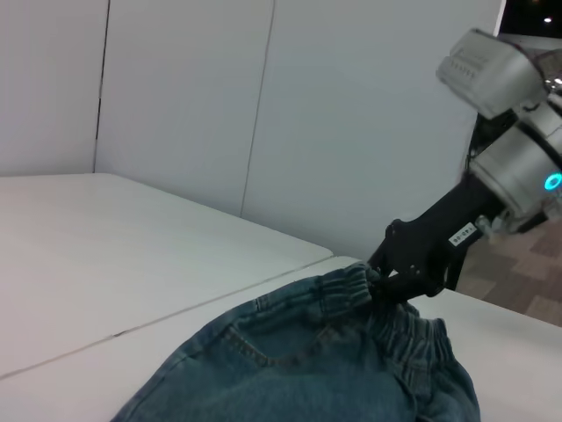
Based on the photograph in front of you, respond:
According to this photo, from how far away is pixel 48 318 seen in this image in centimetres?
52.4

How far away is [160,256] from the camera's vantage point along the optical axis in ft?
2.455

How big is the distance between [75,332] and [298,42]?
64.2 cm

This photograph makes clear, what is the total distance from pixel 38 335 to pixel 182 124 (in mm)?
682

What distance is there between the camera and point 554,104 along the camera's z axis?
1.303 ft

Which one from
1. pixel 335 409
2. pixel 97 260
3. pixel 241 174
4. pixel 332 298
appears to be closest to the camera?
pixel 335 409

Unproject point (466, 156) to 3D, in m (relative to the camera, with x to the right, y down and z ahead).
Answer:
(0.292, -0.088, 0.822)

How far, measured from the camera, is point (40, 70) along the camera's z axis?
106.0 centimetres

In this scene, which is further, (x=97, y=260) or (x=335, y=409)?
(x=97, y=260)

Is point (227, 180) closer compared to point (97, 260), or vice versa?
point (97, 260)

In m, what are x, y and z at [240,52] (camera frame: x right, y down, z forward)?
(-0.065, -0.303, 1.008)

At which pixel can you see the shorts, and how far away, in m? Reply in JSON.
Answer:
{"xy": [326, 369], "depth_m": 0.463}

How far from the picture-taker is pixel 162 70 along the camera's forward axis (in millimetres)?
1112

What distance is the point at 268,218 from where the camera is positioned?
1024 millimetres

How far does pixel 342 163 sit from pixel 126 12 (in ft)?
1.899

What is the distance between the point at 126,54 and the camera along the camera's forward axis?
3.774 feet

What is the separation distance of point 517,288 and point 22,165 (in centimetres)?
241.2

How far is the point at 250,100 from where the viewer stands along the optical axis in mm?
1011
